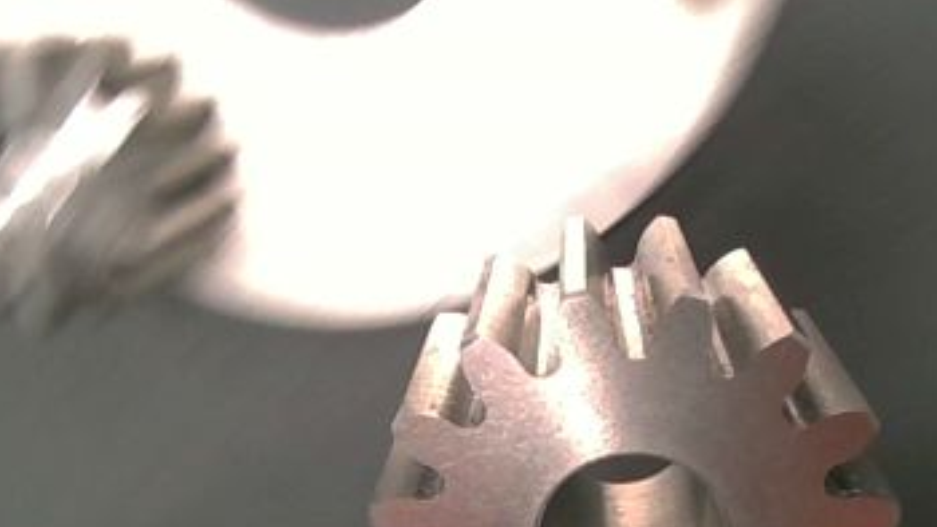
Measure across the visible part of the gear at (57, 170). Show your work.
Physical size ≈ 3.7 cm
Edge pixels: (11, 44), (106, 302)
Size in the image = √((106 − 11)² + (302 − 44)²) = 275 px
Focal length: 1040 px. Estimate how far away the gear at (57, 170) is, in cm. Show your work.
Distance from the camera = focal length × physical size ÷ size in the image = 1040 × 3.7 ÷ 275 = 14.0 cm
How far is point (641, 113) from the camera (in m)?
0.154
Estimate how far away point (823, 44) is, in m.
0.149
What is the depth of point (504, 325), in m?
0.082
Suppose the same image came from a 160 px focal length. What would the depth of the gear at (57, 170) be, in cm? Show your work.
Distance from the camera = focal length × physical size ÷ size in the image = 160 × 3.7 ÷ 275 = 2.2 cm
